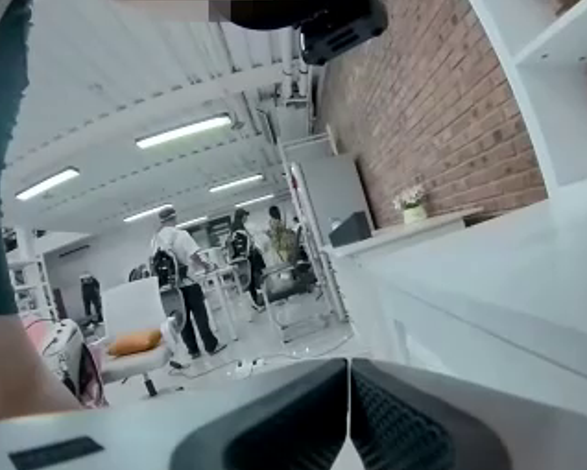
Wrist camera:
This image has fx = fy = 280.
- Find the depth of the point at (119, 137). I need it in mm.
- 3017 millimetres
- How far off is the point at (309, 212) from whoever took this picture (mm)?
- 2377 millimetres
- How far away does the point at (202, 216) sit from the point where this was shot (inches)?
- 170.5 inches
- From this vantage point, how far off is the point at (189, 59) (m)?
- 2.490 metres
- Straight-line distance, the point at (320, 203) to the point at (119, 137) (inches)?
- 99.5 inches
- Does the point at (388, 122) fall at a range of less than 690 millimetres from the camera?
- no
